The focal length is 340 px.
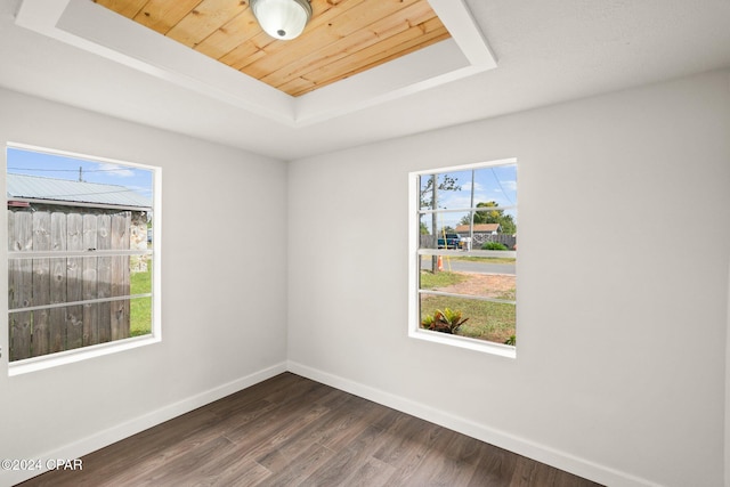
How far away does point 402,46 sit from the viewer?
6.22 feet

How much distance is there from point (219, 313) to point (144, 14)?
7.87 feet

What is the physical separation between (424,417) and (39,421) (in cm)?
269

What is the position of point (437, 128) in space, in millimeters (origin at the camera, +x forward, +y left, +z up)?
(2738, -586, 932)

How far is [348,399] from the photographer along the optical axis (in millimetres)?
3193

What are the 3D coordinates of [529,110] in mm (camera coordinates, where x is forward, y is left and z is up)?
(2355, -1147, 929)

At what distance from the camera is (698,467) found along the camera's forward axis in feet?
6.04

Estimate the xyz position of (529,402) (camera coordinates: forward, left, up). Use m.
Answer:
(2.35, -1.14, -1.10)

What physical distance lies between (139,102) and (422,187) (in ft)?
7.20

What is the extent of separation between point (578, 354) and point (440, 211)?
1420 mm

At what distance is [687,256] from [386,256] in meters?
2.00

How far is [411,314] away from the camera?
2.97 m

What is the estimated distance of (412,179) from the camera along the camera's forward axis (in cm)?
298

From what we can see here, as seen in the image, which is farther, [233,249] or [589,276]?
[233,249]

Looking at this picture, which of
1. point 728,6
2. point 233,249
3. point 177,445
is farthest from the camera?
point 233,249

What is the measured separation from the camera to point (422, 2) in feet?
5.01

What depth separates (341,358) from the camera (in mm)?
3412

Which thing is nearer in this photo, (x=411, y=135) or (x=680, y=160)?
(x=680, y=160)

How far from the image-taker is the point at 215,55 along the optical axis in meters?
1.98

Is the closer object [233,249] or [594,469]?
[594,469]

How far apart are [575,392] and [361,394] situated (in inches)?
71.4

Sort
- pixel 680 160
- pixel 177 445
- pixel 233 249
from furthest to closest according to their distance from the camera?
1. pixel 233 249
2. pixel 177 445
3. pixel 680 160

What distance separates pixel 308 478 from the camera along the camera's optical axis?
85.4 inches
